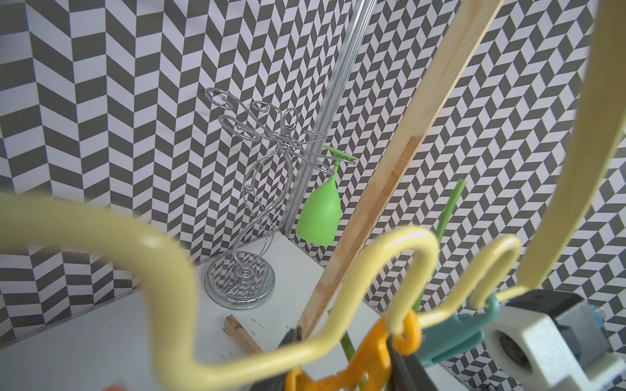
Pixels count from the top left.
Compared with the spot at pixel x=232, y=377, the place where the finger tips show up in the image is higher.
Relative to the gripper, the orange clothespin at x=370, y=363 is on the right.
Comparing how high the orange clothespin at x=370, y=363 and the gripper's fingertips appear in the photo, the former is lower.
